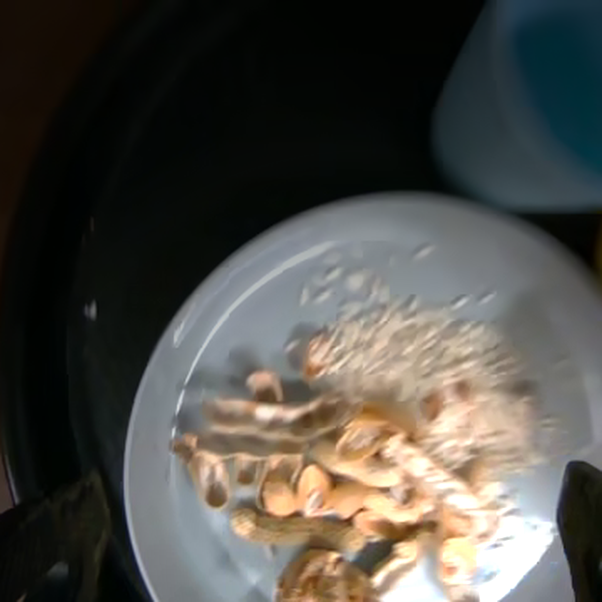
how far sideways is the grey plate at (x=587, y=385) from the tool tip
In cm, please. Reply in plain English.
Approximately 9.8 centimeters right.
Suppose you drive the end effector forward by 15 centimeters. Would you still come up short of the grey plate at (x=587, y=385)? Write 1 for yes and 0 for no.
0
